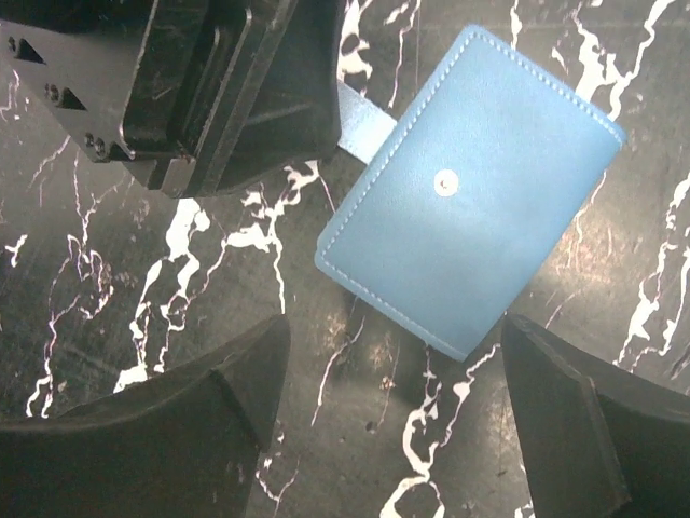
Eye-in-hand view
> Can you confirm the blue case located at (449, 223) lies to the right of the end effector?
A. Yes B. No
A
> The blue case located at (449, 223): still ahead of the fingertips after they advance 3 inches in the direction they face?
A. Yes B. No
B
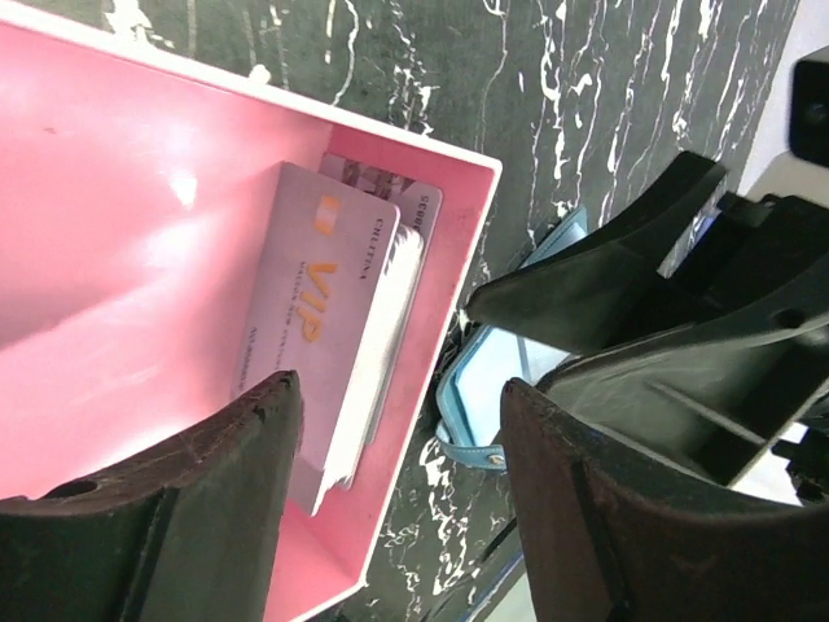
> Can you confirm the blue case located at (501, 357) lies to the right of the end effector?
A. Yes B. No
A
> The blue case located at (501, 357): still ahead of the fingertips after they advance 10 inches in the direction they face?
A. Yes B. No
B
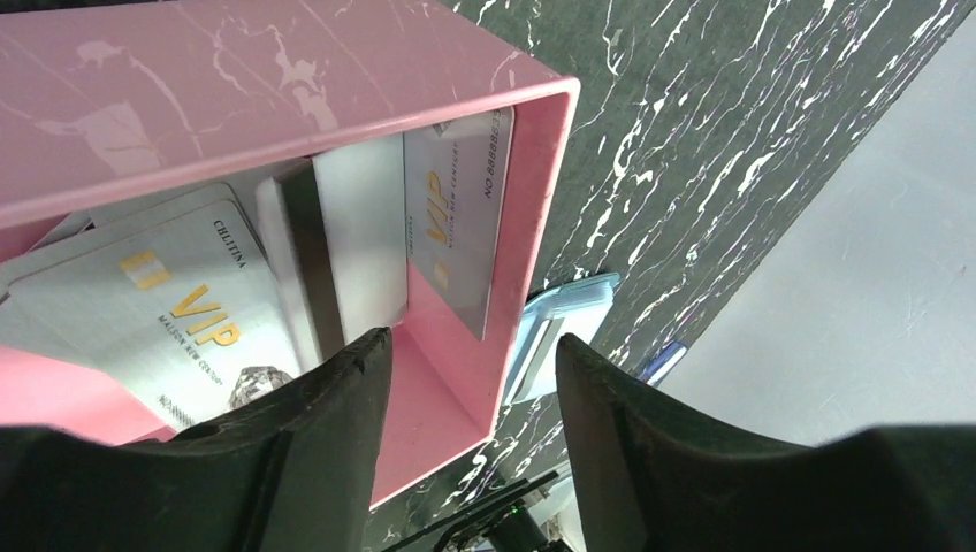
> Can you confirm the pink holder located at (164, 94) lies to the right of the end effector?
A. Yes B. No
B
